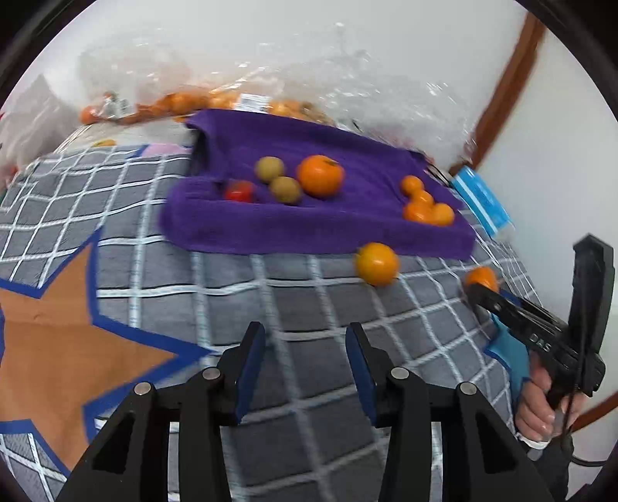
Going straight from the surface at (382, 224) to the surface at (225, 90) covers 0.35 metres.
Judging by eye, the surface at (225, 90) is 0.30 metres from the camera.
The z-distance from the camera to the surface at (213, 298) is 0.13 metres.
Checking the surface at (262, 147) against the surface at (357, 224), the farther from the camera turns out to be the surface at (262, 147).
Looking through the camera, the surface at (382, 224) is about 0.18 metres away.
The range from the camera to the surface at (269, 397) is 0.11 metres.
The surface at (471, 373) lies at roughly 0.15 metres from the camera.
The real-world distance between the surface at (262, 147) and the surface at (357, 224) is approximately 0.17 metres.
